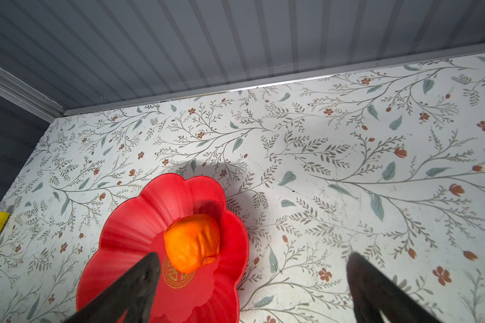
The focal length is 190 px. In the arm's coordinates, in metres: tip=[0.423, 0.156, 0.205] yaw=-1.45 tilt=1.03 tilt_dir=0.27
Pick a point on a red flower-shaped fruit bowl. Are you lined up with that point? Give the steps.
Red flower-shaped fruit bowl: at (195, 300)
Spot straight below the gripper: (287, 270)
Offset right in the picture ≈ -0.133 m
Offset up in the picture ≈ -0.031 m
Picture right, in the arm's axes = (cos(yaw), sin(yaw)) = (cos(-1.45), sin(-1.45)) = (0.121, -0.993)
Picture up, in the arm's axes = (-sin(yaw), cos(yaw)) = (0.993, 0.121)
Move = offset right · picture right + offset up · picture up = -0.133 · (0.121, -0.993) + (-0.031) · (0.993, 0.121) = (-0.047, 0.128) m
Goal = tip + move = (0.423, 0.156) + (-0.047, 0.128) = (0.376, 0.284) m
Length of the move = √((-0.047)² + 0.128²) = 0.136 m
Lined up (within 0.02 m)? 0.136 ≥ 0.02, so no
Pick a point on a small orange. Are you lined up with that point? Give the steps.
Small orange: at (192, 235)
Spot straight below the gripper: (287, 270)
Offset right in the picture ≈ -0.110 m
Offset up in the picture ≈ 0.039 m
Picture right, in the arm's axes = (cos(yaw), sin(yaw)) = (cos(-1.45), sin(-1.45)) = (0.121, -0.993)
Picture up, in the arm's axes = (-sin(yaw), cos(yaw)) = (0.993, 0.121)
Move = offset right · picture right + offset up · picture up = -0.110 · (0.121, -0.993) + 0.039 · (0.993, 0.121) = (0.025, 0.114) m
Goal = tip + move = (0.423, 0.156) + (0.025, 0.114) = (0.448, 0.270) m
Length of the move = √(0.025² + 0.114²) = 0.117 m
Lined up (within 0.02 m)? 0.117 ≥ 0.02, so no
